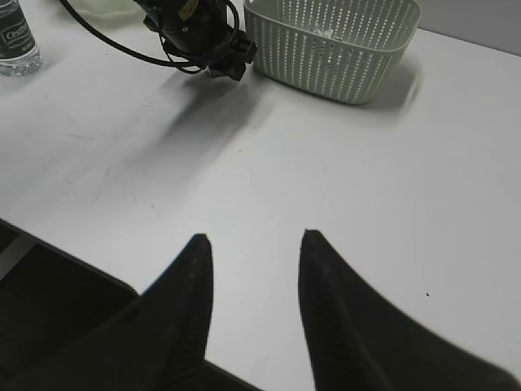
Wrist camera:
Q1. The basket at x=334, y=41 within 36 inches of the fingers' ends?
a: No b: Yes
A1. b

